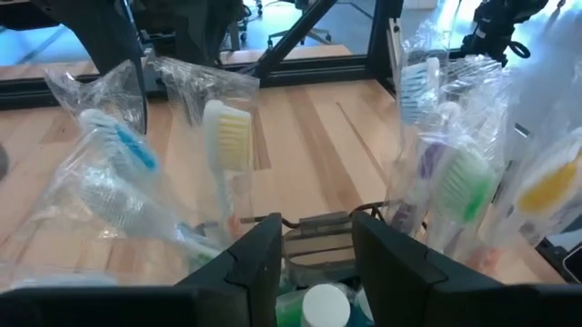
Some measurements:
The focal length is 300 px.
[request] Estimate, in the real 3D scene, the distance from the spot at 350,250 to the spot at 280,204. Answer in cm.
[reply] 14.1 centimeters
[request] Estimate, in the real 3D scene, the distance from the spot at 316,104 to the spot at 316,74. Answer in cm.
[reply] 8.1 centimeters
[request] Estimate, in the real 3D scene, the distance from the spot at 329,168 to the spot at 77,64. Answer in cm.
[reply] 57.1 centimeters
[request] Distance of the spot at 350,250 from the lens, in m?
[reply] 0.190 meters
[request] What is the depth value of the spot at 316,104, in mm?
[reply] 482 millimeters
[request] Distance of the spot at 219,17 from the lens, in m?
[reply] 0.160 meters
